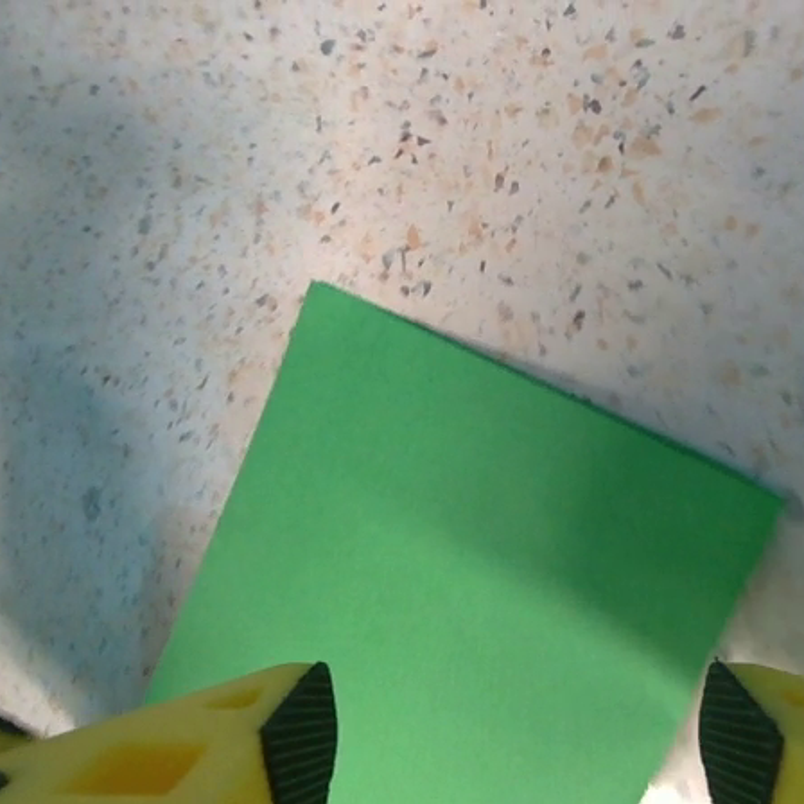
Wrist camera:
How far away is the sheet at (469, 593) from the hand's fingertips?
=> Looks like 3.6 centimeters.
